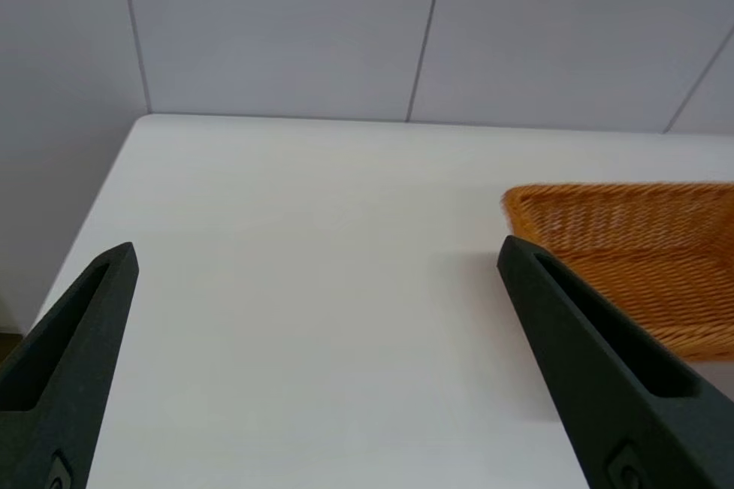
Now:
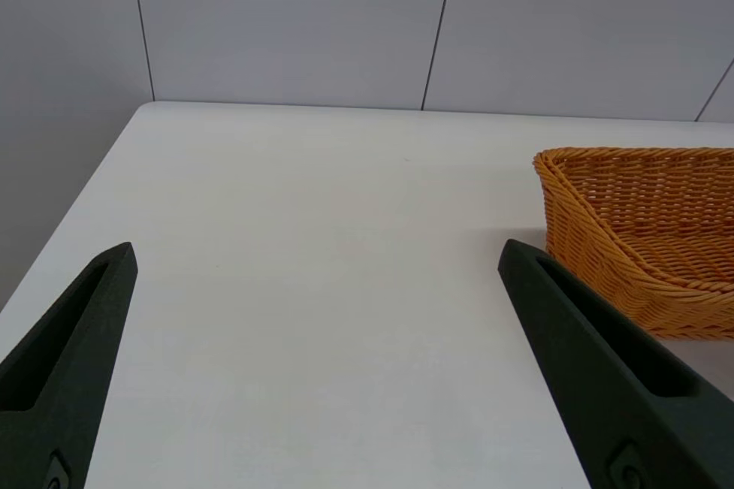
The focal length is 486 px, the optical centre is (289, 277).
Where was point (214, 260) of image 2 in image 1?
[211, 288]
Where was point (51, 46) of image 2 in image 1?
[48, 62]
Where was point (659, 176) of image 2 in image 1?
[617, 209]
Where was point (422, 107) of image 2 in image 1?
[408, 118]
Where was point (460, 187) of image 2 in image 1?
[439, 207]
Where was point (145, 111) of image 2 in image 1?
[143, 124]
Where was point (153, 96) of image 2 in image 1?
[149, 108]
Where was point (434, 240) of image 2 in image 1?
[412, 265]
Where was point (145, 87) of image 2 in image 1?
[140, 99]
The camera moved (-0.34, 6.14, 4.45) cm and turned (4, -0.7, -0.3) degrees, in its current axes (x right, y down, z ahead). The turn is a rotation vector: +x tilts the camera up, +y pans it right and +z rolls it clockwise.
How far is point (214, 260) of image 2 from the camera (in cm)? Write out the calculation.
In image 1: (211, 288)
Lens distortion: small
With the camera's turn undone = (211, 288) rotated by (-4, 0.7, 0.3) degrees = (217, 322)
Shift in y = 322 − 260 = 62 px
Pixels from centre = 322 − 277 = 45 px
Depth = (focal length × move down − pixels from centre × move ahead) / shift = (486 × 6.14 − 45 × 4.45) / 62 = (2984.04 − 200.25) / 62 = 2783.79 / 62 = 44.9 cm
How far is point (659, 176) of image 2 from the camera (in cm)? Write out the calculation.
In image 1: (617, 209)
Lens distortion: small
With the camera's turn undone = (617, 209) rotated by (-4, 0.7, 0.3) degrees = (624, 245)
Shift in y = 245 − 176 = 69 px
Pixels from centre = 245 − 277 = -32 px
Depth = (focal length × move down − pixels from centre × move ahead) / shift = (486 × 6.14 − (-32) × 4.45) / 69 = (2984.04 − (-142.4)) / 69 = 3126.44 / 69 = 45.3 cm
